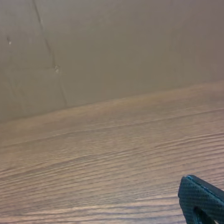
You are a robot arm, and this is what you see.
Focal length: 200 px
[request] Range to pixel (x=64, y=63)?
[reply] 57 cm
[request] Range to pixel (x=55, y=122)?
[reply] 56 cm
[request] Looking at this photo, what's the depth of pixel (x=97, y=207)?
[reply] 30 cm
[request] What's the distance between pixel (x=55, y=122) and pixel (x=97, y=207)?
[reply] 32 cm
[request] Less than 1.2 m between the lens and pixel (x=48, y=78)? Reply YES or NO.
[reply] YES
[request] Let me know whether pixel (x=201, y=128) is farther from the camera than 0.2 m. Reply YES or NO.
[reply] YES
